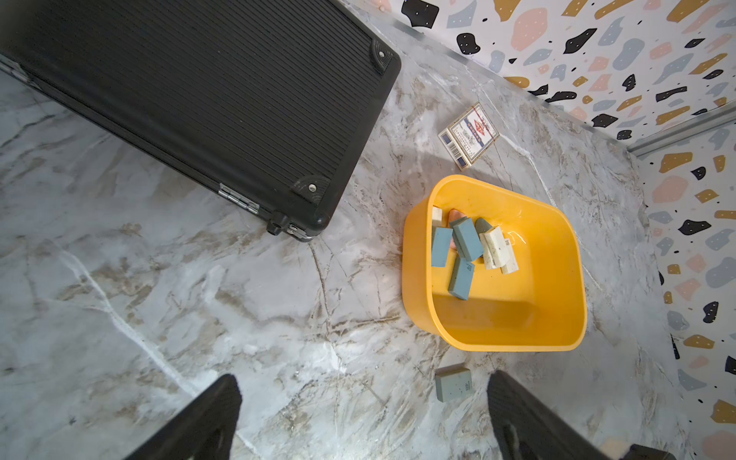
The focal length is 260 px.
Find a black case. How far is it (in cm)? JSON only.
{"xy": [246, 90], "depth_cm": 19.9}
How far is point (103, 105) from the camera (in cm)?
16.8
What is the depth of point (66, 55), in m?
0.16
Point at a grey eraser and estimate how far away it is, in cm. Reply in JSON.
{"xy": [453, 382], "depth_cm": 28.9}
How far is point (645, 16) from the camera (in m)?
0.38
